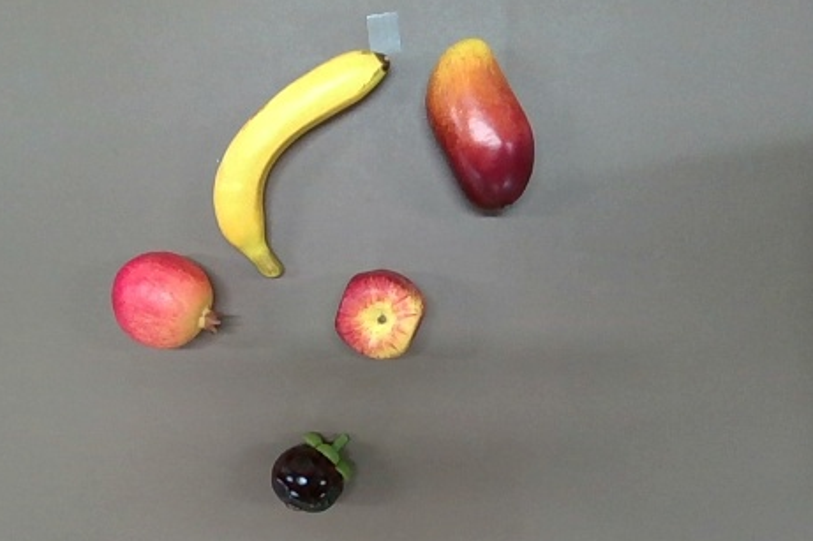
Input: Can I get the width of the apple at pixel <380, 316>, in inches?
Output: Approximately 2.3 inches.
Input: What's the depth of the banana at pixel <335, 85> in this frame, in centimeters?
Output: Approximately 49.5 centimeters.
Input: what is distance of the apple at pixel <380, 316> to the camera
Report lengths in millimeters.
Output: Approximately 511 millimeters.
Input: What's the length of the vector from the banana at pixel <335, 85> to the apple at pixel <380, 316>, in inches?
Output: Approximately 6.7 inches.
